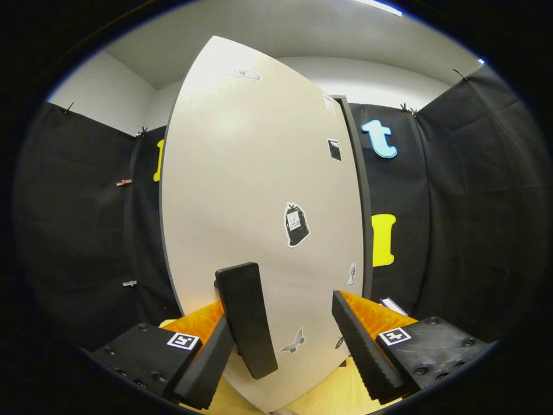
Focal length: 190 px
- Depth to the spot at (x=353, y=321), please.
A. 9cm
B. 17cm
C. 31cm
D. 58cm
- A.
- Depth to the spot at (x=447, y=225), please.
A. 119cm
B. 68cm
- B.
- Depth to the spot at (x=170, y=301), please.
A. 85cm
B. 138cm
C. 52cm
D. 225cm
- A.
